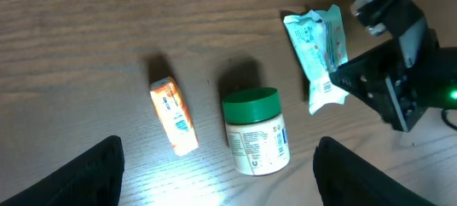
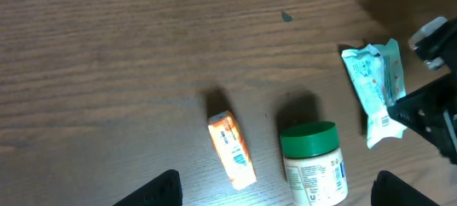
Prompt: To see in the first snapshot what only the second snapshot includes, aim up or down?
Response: up

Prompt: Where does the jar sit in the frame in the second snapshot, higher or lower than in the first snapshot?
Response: lower

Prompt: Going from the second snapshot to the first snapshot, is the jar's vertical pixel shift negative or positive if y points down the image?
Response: negative

